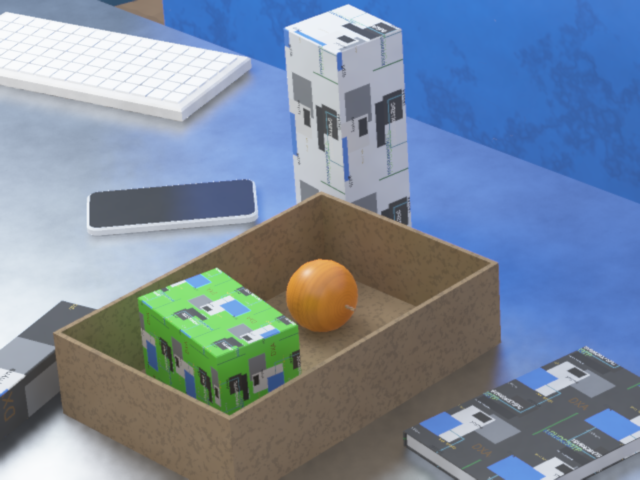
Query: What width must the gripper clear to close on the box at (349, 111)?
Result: Roughly 0.10 metres.
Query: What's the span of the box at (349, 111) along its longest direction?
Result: close to 0.17 metres
